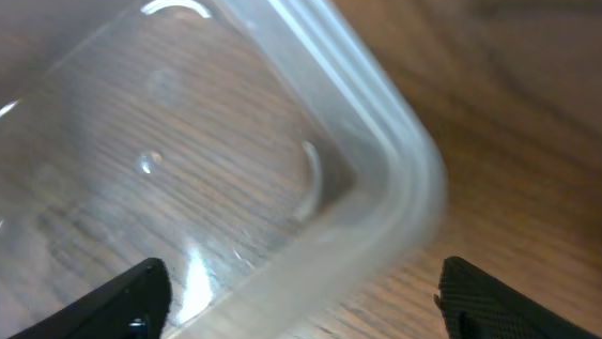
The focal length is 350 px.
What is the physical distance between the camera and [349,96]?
0.588ft

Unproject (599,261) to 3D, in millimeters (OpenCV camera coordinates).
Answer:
(134, 41, 156)

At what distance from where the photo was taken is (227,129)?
0.613 feet

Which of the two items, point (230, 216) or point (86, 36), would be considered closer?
point (230, 216)

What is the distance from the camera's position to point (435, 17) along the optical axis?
0.579 ft

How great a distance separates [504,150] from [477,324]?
11.7cm

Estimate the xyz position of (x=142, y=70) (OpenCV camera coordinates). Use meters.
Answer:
(-0.092, -0.057, 0.197)

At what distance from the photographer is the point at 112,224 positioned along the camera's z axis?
19.2 cm

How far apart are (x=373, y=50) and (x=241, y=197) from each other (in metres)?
0.10

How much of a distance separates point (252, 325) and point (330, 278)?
0.152 feet

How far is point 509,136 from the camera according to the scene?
0.17m

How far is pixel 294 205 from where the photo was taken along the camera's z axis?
0.585 feet

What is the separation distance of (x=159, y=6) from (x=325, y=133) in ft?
0.41

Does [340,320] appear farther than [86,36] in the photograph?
No

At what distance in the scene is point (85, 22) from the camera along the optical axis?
20.6 cm

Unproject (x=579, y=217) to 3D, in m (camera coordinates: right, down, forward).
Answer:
(0.127, 0.022, 0.159)

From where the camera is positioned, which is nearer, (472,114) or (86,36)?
(472,114)

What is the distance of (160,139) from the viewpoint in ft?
0.63

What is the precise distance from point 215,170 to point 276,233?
47 millimetres

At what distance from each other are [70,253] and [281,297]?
12.3cm

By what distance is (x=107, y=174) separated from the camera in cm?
19.5
